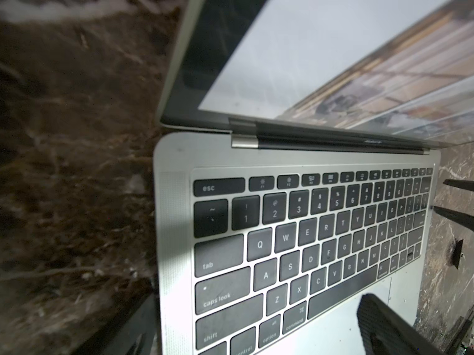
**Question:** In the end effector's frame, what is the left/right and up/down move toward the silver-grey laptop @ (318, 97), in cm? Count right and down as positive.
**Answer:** (2.1, -8.1)

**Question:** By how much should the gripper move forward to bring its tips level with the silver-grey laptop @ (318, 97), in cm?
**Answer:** 1.5

